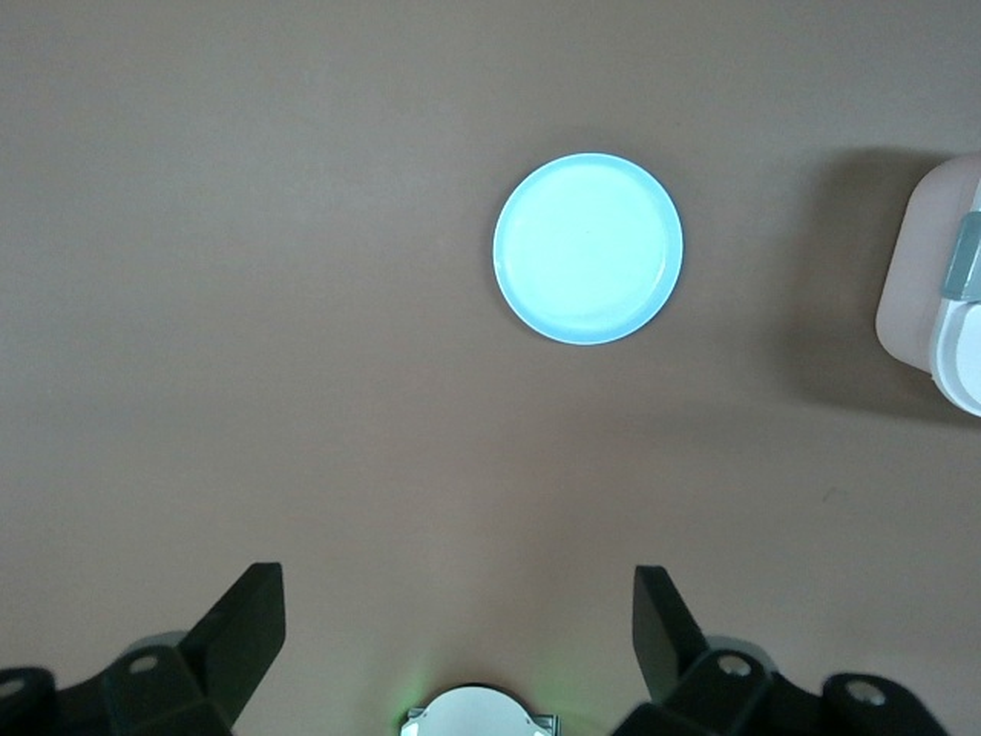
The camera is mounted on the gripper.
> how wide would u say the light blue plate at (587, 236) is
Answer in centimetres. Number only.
18.4
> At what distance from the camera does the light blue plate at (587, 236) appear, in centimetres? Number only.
59.4
